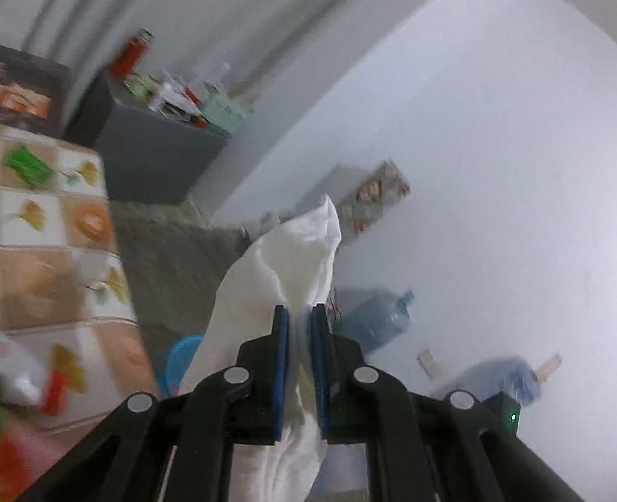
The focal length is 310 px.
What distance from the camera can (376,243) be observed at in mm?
1647

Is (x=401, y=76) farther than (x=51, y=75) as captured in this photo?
Yes

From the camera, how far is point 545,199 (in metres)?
1.272

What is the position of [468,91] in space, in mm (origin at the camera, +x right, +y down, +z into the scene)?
(911, -880, 1412)

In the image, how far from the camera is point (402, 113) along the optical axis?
5.189ft

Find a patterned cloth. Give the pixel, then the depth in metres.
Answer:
[43,225], 0.268 metres

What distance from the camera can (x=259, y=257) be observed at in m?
0.138

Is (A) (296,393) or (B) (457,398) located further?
(A) (296,393)

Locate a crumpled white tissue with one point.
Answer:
(289, 251)

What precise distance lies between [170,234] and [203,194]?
1.053 feet

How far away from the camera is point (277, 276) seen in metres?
0.130

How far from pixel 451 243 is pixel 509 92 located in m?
0.946

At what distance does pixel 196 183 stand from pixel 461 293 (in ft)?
4.615

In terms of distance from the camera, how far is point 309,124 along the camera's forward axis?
1254mm

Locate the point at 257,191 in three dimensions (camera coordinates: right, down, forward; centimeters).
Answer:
(-24.1, -28.2, 145.0)

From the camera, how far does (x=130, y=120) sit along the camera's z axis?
79.0 centimetres

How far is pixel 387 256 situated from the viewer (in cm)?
162.6

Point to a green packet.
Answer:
(25,165)

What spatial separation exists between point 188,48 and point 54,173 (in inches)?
39.02

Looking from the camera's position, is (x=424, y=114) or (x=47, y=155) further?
(x=424, y=114)
